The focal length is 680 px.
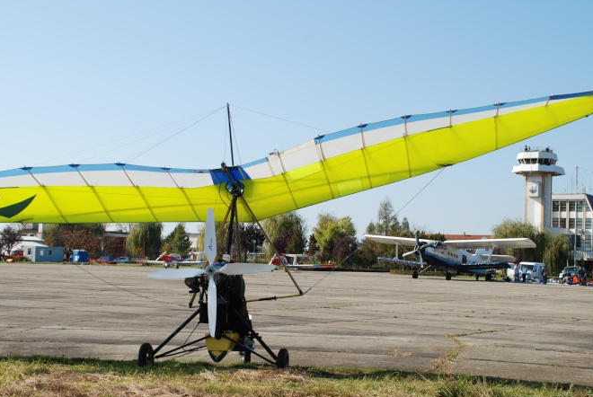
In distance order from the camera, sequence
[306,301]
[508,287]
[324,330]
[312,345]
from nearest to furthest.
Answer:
[312,345] → [324,330] → [306,301] → [508,287]

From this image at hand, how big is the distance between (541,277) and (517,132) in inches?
2344

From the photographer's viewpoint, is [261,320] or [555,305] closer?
[261,320]

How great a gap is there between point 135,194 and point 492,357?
6499 mm

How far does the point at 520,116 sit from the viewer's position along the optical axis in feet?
30.7

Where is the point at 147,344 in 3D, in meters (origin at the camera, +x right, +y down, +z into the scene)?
(-2.07, 2.04, 9.46)

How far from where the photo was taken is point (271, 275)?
2032 inches

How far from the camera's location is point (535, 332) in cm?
1557

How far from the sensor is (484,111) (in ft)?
30.8

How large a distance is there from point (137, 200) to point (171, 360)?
9.00 ft

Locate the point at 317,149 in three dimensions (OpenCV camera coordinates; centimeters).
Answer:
(31, -72, 990)

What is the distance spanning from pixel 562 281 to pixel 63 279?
4891 centimetres

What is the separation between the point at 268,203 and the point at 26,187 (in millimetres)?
3872

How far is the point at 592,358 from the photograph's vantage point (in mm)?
11448

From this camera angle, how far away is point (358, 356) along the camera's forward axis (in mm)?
10925

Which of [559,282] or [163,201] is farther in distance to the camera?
[559,282]

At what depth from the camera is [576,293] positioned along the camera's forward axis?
129ft

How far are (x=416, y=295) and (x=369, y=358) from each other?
20079 millimetres

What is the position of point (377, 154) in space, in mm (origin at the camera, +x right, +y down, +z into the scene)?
(1229, -658, 10172)

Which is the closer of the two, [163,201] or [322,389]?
[322,389]

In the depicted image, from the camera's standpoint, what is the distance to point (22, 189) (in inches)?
430

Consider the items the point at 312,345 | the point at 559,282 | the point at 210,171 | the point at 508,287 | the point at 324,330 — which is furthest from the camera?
the point at 559,282

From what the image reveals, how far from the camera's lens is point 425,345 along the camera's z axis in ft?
40.9
